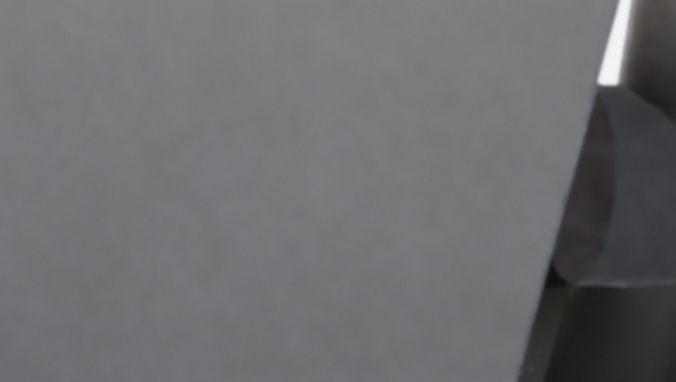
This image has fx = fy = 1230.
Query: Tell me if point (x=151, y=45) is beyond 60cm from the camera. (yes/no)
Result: No
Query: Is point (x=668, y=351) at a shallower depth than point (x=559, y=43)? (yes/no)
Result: No
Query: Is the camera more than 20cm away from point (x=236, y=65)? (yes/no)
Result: Yes
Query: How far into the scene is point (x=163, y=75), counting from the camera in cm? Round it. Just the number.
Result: 32
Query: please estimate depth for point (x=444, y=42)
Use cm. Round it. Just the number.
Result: 28
